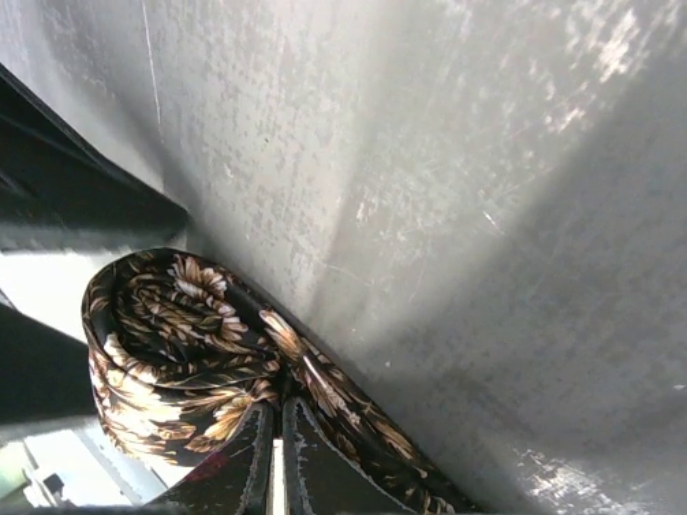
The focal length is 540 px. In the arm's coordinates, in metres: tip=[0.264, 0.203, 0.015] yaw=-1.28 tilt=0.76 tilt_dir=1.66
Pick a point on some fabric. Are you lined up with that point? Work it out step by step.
Fabric: at (187, 347)
Going straight down, the gripper lands at: (294, 394)
Offset right in the image ≈ -0.017 m
Offset up in the image ≈ 0.023 m
Image right, in the arm's axes = (cos(yaw), sin(yaw)) = (cos(-1.28), sin(-1.28)) = (0.287, -0.958)
Image up, in the arm's axes = (-sin(yaw), cos(yaw)) = (0.958, 0.287)
Move = offset right · image right + offset up · image up = -0.017 · (0.287, -0.958) + 0.023 · (0.958, 0.287) = (0.017, 0.023) m
Goal = tip + move = (0.264, 0.203) + (0.017, 0.023) = (0.281, 0.226) m
Distance to move = √(0.017² + 0.023²) = 0.029 m
Lined up (within 0.02 m)? 0.029 ≥ 0.02, so no
